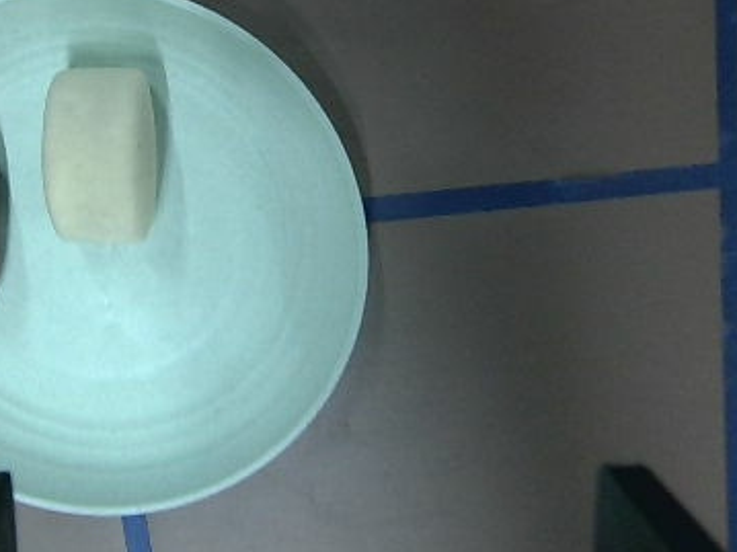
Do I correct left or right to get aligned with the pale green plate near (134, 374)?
left

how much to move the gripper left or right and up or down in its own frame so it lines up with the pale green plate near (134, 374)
49 millimetres to the left; 54 millimetres down

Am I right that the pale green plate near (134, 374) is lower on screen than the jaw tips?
no

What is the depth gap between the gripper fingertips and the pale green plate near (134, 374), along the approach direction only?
about 211 millimetres

